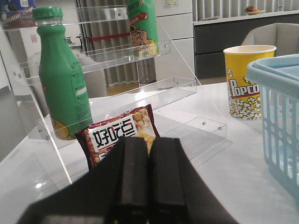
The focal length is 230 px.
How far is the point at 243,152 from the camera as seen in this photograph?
46.8 centimetres

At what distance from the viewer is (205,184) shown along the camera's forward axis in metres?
0.082

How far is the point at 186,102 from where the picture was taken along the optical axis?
78.0 centimetres

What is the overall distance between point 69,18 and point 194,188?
0.492 meters

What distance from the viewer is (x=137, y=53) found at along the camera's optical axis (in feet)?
1.696

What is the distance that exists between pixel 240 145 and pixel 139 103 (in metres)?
0.237

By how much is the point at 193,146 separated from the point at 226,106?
10.17 inches

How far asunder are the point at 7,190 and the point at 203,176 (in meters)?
0.367

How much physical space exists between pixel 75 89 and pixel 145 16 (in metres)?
0.251

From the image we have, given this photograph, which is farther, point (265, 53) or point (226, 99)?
point (226, 99)

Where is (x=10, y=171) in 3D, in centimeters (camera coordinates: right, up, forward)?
(-30.1, -15.1, 49.8)

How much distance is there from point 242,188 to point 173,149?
0.330 metres

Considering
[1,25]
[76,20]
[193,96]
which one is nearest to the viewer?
[1,25]

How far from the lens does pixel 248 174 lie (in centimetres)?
40.3

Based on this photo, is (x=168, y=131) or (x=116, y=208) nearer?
(x=116, y=208)

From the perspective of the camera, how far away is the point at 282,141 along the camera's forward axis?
0.341 metres

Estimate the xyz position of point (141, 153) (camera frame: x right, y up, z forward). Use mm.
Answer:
(-4, -23, 101)

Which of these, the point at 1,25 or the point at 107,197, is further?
the point at 1,25

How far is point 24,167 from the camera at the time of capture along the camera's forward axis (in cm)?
50.8

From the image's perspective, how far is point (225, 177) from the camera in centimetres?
40.5

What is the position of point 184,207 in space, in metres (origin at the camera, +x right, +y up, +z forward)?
(0.010, -0.032, 0.069)

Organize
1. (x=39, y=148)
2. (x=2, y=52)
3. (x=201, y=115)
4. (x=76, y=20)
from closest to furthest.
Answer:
1. (x=2, y=52)
2. (x=76, y=20)
3. (x=39, y=148)
4. (x=201, y=115)

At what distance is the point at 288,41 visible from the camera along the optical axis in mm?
1553
